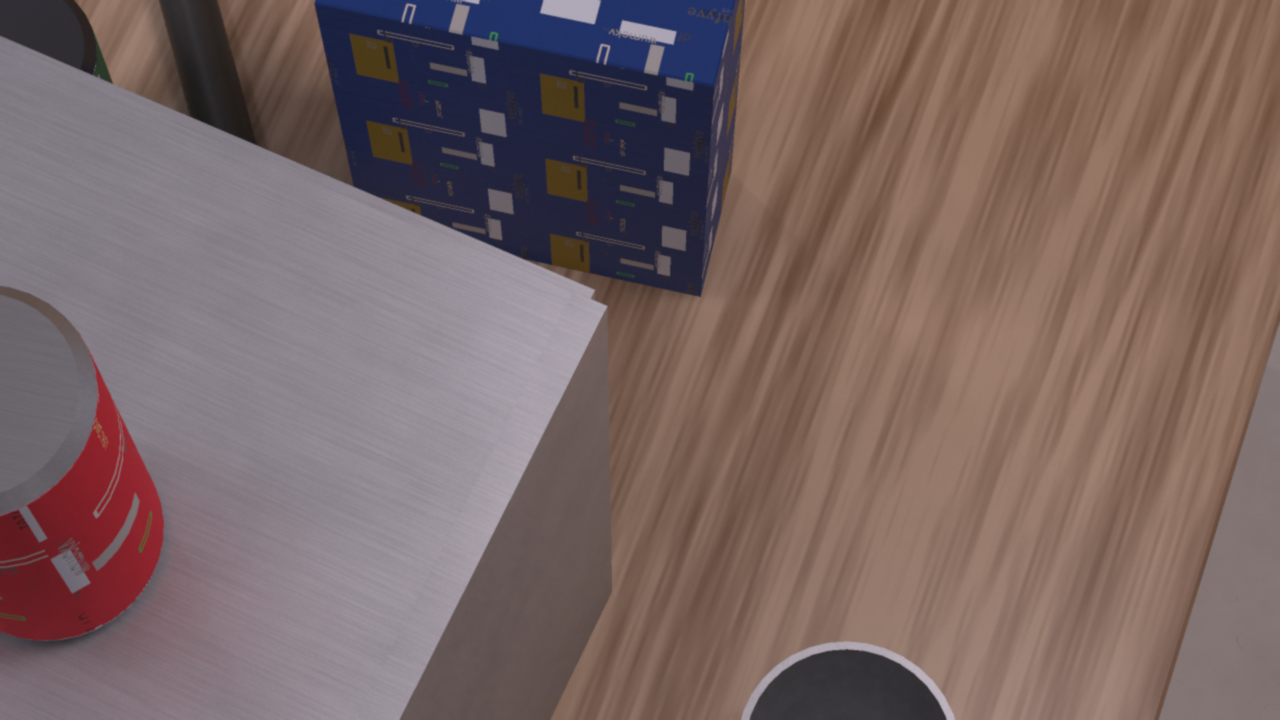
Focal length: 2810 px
dist the surface at [1129, 618] to the box located at [547, 123]?
A) 53.6 centimetres
B) 90.7 centimetres
C) 31.7 centimetres
D) 18.7 centimetres
-> C) 31.7 centimetres
How much is the distance from the surface at [454, 224] to the surface at [781, 682]?
A) 50.6 centimetres
B) 12.9 centimetres
C) 100.0 centimetres
D) 25.6 centimetres
-> D) 25.6 centimetres
In this picture, how far from the camera is the box located at [547, 123]?
A) 108.0 centimetres
B) 64.1 centimetres
-> A) 108.0 centimetres
